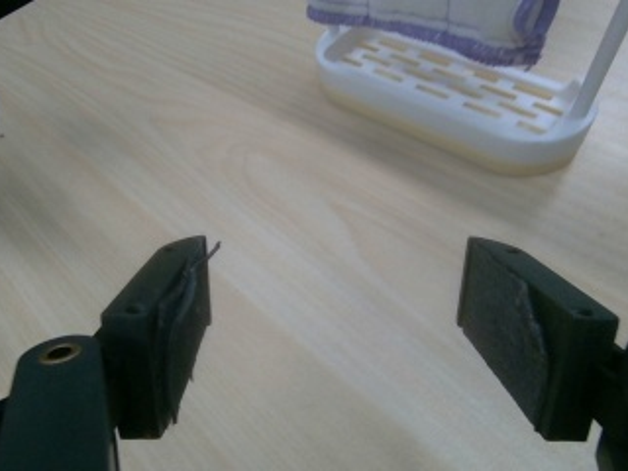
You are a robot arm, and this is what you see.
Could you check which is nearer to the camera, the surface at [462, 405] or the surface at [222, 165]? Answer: The surface at [462, 405]
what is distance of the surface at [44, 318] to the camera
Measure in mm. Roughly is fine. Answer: Around 221 mm
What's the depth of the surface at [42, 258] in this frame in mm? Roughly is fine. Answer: Around 244 mm
